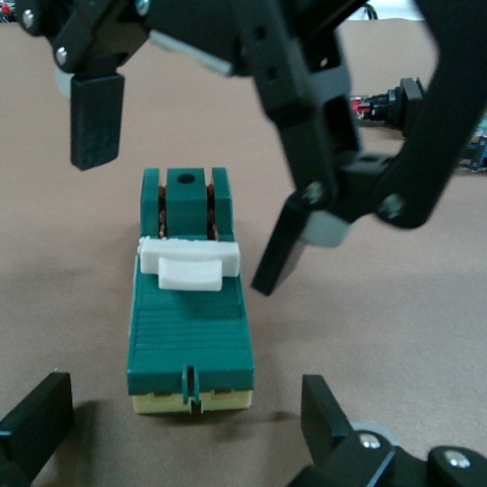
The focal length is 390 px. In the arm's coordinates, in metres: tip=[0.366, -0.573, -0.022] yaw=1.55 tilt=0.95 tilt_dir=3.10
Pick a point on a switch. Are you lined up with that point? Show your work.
Switch: at (187, 305)
Where the gripper would land if it went straight down: (185, 396)
Error right in the picture ≈ 0.002 m
Error up in the picture ≈ 0.015 m
Picture right, in the arm's axes = (cos(yaw), sin(yaw)) = (cos(1.55), sin(1.55)) = (0.021, 1.000)
Picture up, in the arm's axes = (-sin(yaw), cos(yaw)) = (-1.000, 0.021)
Move = error right · picture right + error up · picture up = 0.002 · (0.021, 1.000) + 0.015 · (-1.000, 0.021) = (-0.015, 0.002) m
New position = tip + move = (0.366, -0.573) + (-0.015, 0.002) = (0.351, -0.571) m
Length of the move = √((-0.015)² + 0.002²) = 0.015 m
Lined up (within 0.02 m)? 0.015 < 0.02, so yes
